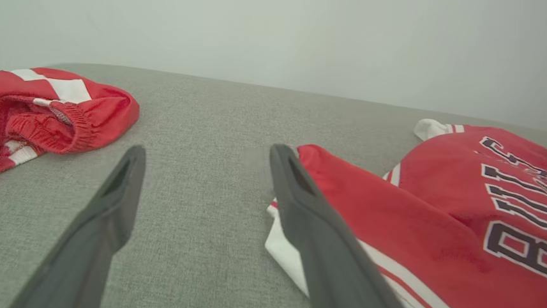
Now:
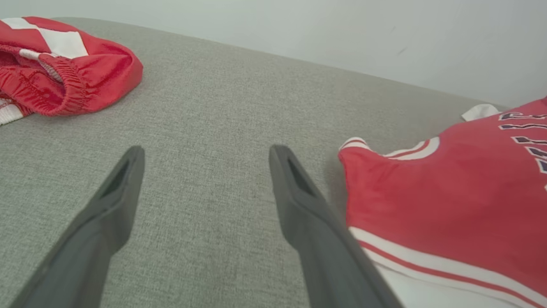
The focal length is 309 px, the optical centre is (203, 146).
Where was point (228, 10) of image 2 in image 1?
[213, 47]
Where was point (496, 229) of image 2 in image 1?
[444, 224]
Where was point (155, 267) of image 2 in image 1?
[158, 275]
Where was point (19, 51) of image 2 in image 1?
[33, 100]
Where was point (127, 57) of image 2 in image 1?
[126, 99]
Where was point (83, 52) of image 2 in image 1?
[87, 97]
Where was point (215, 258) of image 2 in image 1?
[209, 265]
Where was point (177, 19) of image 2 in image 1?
[167, 58]
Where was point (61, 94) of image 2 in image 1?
[70, 135]
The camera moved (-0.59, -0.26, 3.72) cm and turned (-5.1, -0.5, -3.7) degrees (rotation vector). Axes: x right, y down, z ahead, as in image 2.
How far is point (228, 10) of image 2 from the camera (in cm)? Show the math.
Match in image 1: (213, 47)
Lens distortion: small
With the camera's turn undone = (213, 47) rotated by (5.1, 0.5, 3.7) degrees = (224, 17)
Shift in y = 17 - 10 = 7 px, too small to triangulate
Depth: about 56.0 cm
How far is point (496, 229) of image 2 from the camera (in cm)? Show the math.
Match in image 1: (444, 224)
Lens distortion: too large to triangulate
Depth: about 16.8 cm
